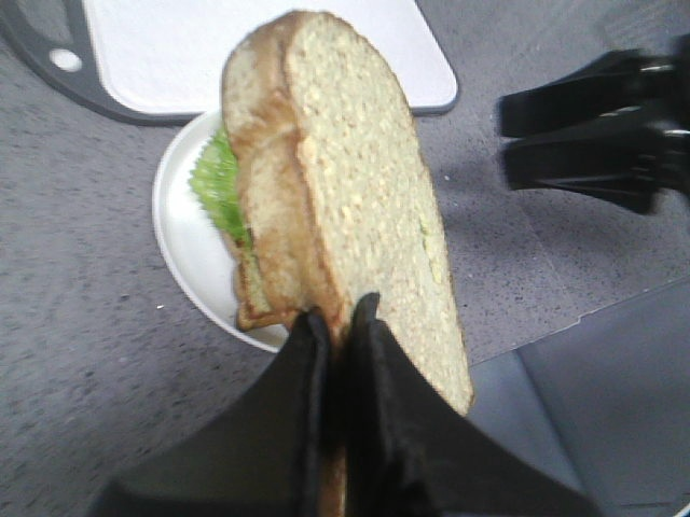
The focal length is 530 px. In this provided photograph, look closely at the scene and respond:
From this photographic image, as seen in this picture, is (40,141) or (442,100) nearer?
(40,141)

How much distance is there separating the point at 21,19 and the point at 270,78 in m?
0.288

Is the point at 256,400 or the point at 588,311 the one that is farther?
the point at 588,311

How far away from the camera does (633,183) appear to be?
0.839ft

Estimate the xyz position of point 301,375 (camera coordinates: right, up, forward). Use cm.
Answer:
(-0.8, -2.4, 9.1)

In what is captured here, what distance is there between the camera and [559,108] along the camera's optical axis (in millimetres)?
297

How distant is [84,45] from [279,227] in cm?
29.2

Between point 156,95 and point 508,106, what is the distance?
0.722 ft

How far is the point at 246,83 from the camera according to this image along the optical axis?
12.4cm

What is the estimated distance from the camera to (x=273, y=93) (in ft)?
0.392

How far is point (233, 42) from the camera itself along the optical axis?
39.7 cm

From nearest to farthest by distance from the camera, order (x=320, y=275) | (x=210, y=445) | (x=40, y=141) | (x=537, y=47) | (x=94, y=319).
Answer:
(x=210, y=445), (x=320, y=275), (x=94, y=319), (x=40, y=141), (x=537, y=47)

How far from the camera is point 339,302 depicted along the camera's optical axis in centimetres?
11.8

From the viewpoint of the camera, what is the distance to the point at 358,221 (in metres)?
0.134

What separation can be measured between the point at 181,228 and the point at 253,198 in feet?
0.660

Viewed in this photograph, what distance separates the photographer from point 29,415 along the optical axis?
24.2 cm

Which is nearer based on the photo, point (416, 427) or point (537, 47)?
point (416, 427)

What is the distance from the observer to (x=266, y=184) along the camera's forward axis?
4.76 inches

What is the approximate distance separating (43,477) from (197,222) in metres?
0.148

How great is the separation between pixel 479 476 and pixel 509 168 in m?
0.230

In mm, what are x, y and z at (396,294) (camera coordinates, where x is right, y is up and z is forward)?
(14, -17, 146)

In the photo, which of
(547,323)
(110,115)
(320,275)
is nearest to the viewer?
(320,275)

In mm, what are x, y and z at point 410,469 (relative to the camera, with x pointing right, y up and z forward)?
(8, -28, 64)
